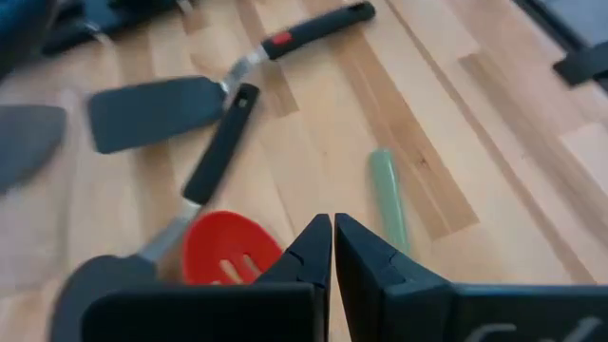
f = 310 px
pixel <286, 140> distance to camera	28 centimeters.
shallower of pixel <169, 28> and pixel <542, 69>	Pixel <542, 69>.
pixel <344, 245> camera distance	8 centimeters.
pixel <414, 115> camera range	27 centimeters.
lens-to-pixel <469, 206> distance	23 centimeters.
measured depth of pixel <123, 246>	27 centimeters.
